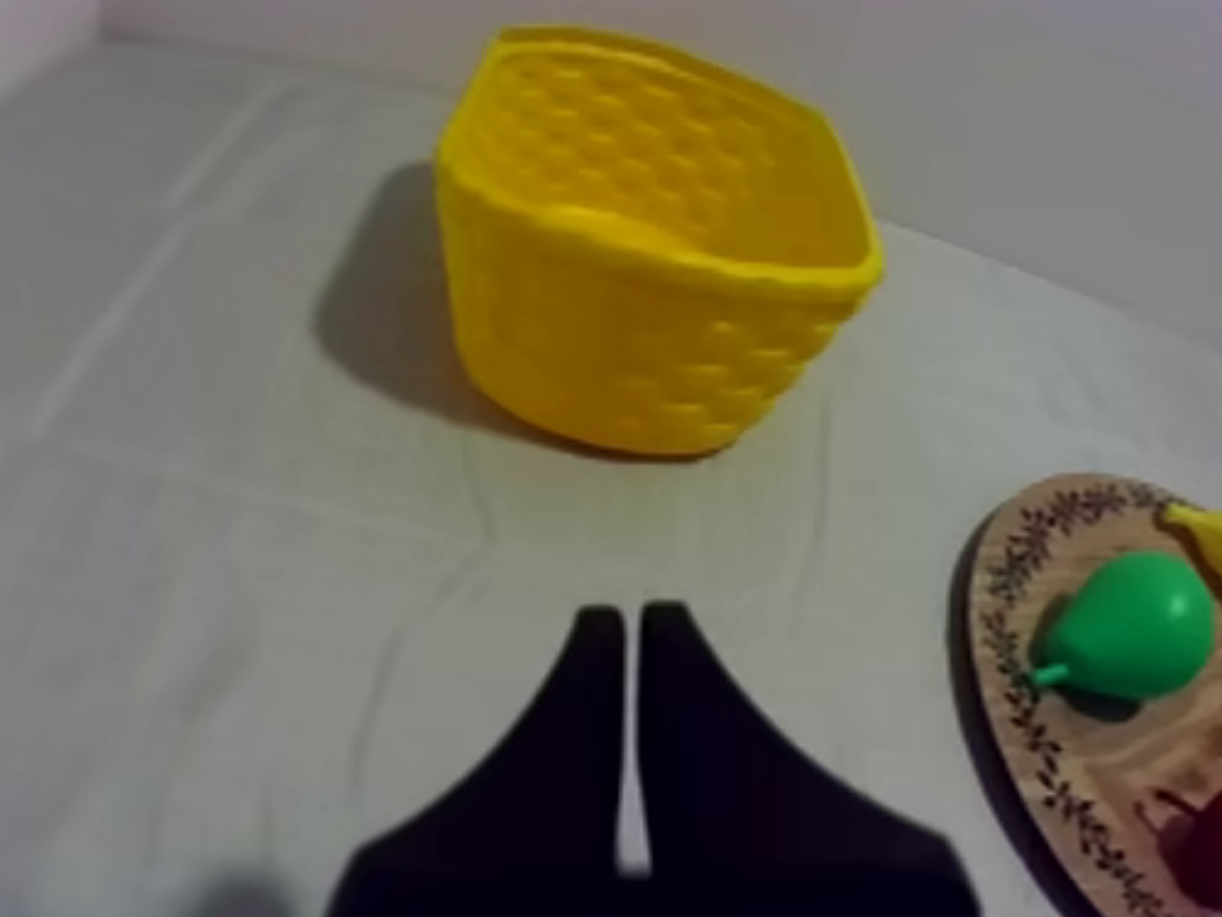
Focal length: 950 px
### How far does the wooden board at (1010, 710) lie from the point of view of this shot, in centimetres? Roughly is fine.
36 cm

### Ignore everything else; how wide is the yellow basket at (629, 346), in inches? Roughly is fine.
7 in

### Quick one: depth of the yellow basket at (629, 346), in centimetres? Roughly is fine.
38 cm

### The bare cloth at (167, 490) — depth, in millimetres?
354 mm

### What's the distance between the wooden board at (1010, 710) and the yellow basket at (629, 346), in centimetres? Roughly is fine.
22 cm

